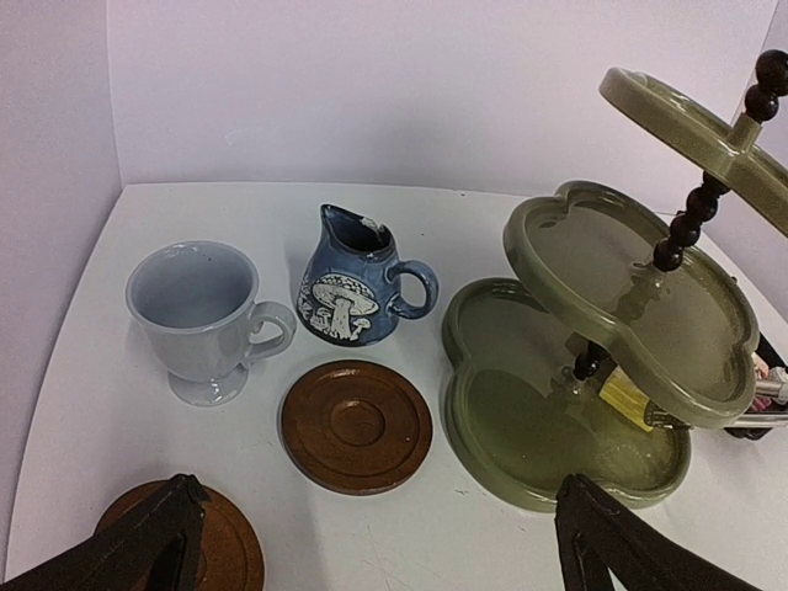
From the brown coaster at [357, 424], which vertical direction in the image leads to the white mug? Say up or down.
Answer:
up
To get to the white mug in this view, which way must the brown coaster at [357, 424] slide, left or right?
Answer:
left
